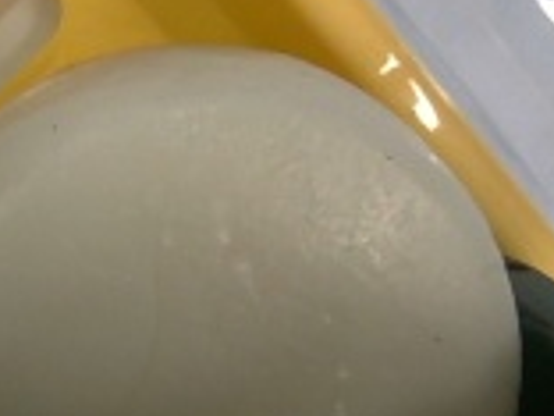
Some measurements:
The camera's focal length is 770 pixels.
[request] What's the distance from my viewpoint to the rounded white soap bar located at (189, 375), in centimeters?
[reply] Around 7.1 centimeters
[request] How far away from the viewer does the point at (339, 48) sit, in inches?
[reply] Around 3.9 inches
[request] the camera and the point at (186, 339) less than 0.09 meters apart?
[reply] Yep
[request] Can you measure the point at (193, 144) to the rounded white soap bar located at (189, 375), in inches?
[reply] Around 0.8 inches
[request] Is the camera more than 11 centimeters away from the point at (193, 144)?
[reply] Nope
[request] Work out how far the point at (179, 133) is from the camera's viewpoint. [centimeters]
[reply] Around 7.0 centimeters
